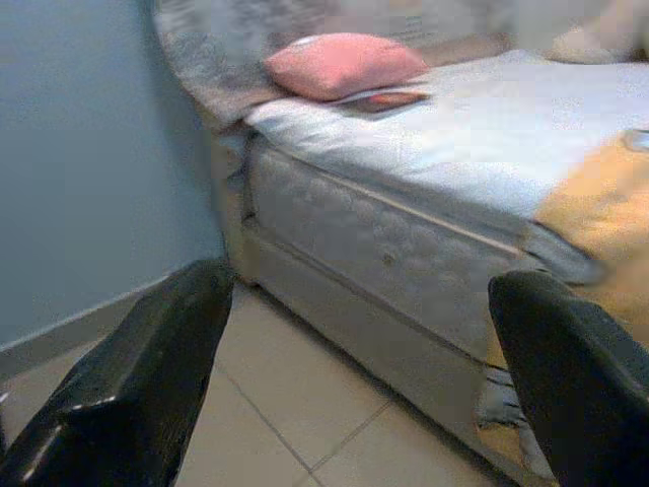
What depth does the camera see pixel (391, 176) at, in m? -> 0.715 m.
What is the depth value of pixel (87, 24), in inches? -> 34.3 in.
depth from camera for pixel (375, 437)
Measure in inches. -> 33.8 in.
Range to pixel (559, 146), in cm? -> 65.8 cm.
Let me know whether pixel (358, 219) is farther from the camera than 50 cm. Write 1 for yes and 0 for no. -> 1
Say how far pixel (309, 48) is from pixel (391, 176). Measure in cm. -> 45.2 cm.
